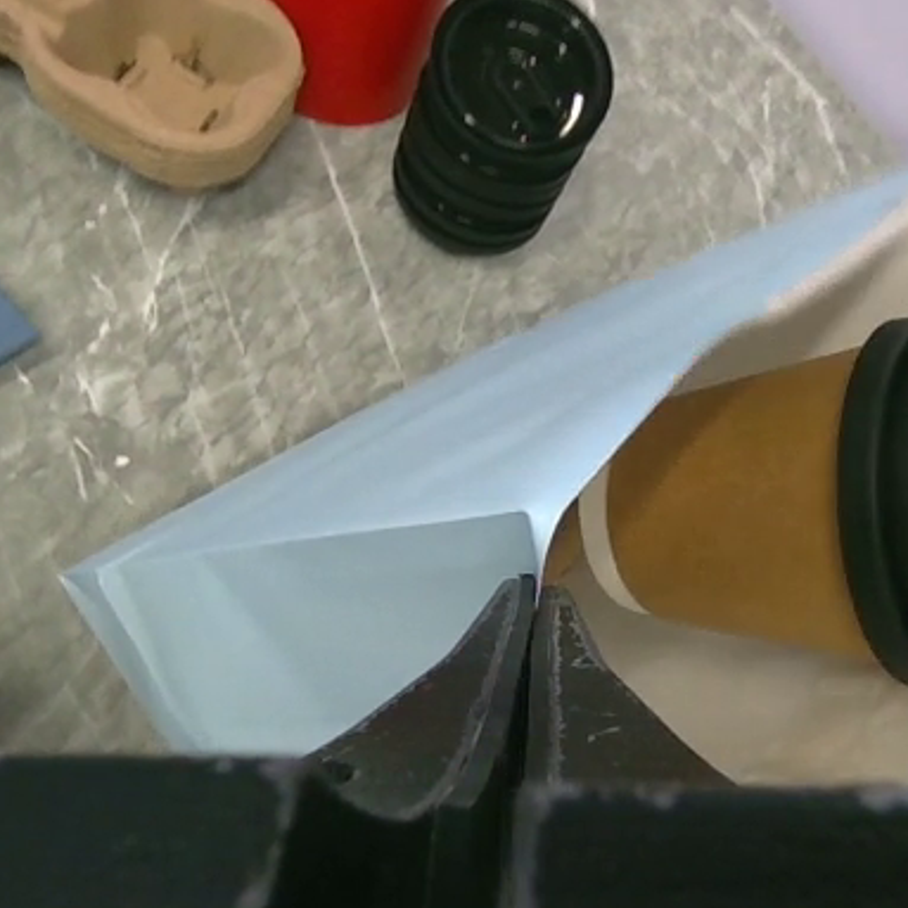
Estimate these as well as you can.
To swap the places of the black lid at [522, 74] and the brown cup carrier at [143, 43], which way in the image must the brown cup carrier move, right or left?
right
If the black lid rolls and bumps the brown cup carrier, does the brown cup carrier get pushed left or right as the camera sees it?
left
